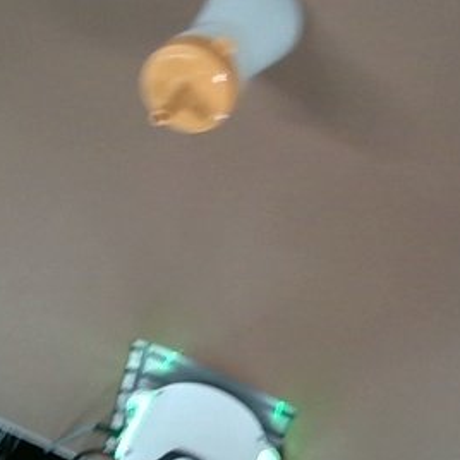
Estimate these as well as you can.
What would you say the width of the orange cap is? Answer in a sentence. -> The width across the orange cap works out to 0.056 m.
